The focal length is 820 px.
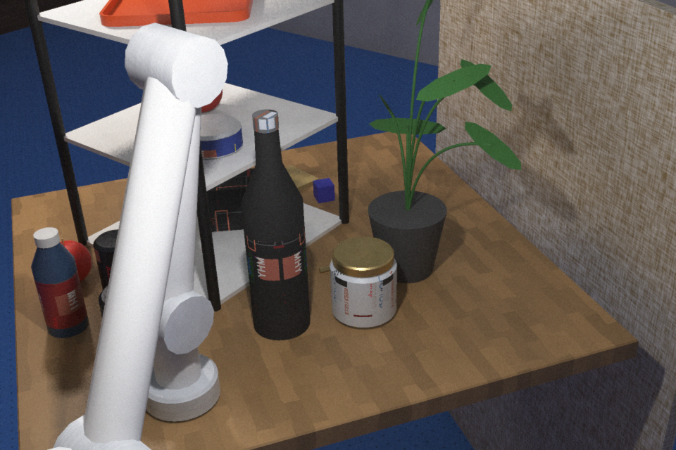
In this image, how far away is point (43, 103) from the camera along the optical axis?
12.140ft

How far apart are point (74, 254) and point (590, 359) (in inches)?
28.16

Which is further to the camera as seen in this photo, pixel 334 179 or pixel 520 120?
pixel 334 179

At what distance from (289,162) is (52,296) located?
58.5 centimetres

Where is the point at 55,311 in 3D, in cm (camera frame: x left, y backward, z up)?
(36.6, -106.6, -11.3)

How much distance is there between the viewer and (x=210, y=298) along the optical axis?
1119 millimetres

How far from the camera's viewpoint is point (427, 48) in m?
3.963

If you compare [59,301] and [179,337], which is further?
[59,301]

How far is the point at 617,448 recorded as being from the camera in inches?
50.22

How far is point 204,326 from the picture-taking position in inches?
36.06

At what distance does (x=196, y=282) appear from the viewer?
1180 millimetres

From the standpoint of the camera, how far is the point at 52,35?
4.587m

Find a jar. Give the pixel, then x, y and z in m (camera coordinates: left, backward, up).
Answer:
(363, 282), at (-0.033, -1.044, -0.073)

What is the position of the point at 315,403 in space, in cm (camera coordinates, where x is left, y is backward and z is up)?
(2.6, -96.6, -21.0)

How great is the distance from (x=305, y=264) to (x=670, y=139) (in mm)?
481

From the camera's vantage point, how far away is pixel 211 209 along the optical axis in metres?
1.280

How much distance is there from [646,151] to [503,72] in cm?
37.1

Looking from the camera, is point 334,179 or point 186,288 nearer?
point 186,288

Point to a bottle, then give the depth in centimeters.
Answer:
(58, 285), 104.8 centimeters
